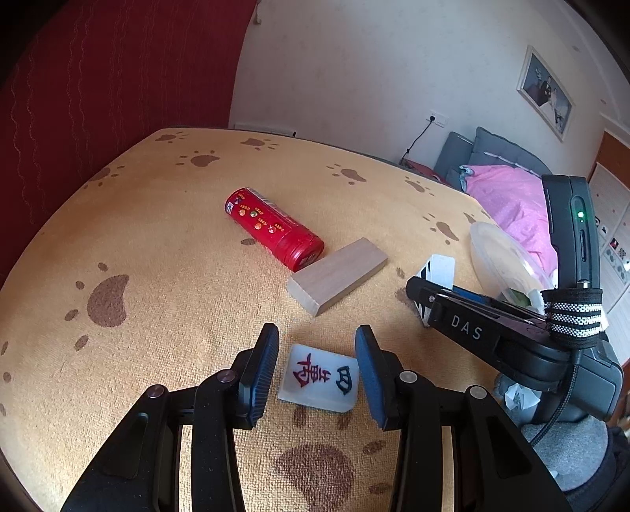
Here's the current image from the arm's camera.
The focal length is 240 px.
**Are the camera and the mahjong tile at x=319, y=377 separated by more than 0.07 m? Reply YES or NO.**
YES.

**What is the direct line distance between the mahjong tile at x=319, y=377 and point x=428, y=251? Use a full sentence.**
As the crow flies, the mahjong tile at x=319, y=377 to point x=428, y=251 is 0.203 m.

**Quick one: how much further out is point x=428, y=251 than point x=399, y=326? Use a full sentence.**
Subtracting the depth of point x=399, y=326 from that of point x=428, y=251 gives 0.086 m.

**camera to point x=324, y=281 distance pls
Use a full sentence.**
Point x=324, y=281 is at a depth of 0.164 m.

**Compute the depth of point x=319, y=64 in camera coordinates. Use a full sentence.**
In this image, the depth of point x=319, y=64 is roughly 1.102 m.

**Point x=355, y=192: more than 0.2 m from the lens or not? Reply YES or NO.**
YES.

